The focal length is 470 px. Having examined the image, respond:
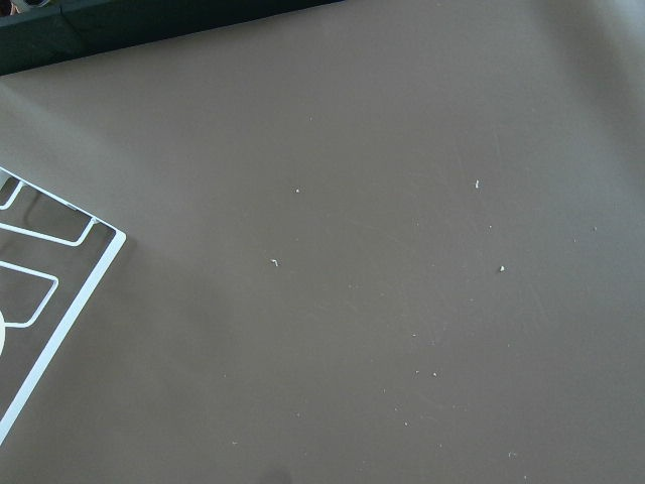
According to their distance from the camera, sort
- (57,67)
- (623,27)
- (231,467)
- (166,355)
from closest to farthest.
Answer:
(231,467)
(166,355)
(623,27)
(57,67)

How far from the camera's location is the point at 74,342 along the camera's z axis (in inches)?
14.60

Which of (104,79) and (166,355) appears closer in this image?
(166,355)

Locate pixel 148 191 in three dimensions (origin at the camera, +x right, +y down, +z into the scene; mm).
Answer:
(-148, -46, 399)

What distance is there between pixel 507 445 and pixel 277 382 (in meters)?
0.170

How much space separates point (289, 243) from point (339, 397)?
125mm

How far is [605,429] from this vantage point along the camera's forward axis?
0.328 meters

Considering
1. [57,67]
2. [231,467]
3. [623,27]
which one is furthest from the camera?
[57,67]

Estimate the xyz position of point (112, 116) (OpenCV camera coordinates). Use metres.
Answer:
(-0.189, -0.115, 0.420)

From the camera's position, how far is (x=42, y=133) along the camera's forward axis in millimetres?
420

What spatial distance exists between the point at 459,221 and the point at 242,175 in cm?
18.2

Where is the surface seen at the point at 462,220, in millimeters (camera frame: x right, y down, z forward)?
(111, -19, 373)

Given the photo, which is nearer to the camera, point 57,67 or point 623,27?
point 623,27

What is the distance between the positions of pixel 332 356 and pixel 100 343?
7.20 inches

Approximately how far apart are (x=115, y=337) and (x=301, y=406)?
157 millimetres

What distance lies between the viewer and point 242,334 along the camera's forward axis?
363mm

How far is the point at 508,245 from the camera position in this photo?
0.365 m

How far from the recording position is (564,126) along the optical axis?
1.268 ft

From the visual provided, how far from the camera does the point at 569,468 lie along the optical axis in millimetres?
324

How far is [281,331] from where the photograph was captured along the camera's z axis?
36.1 cm

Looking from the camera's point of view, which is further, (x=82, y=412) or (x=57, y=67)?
(x=57, y=67)

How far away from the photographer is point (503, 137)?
38.8 centimetres

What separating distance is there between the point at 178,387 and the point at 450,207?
0.254 meters
